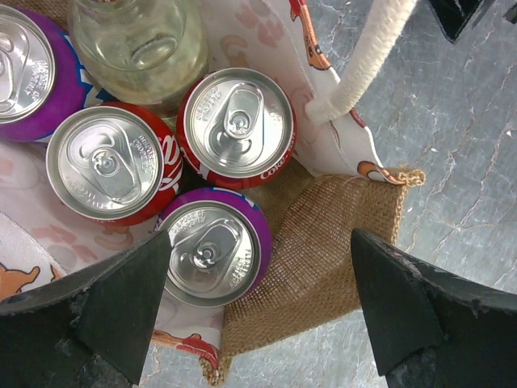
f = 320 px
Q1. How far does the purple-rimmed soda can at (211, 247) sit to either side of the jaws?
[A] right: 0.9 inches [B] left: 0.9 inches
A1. B

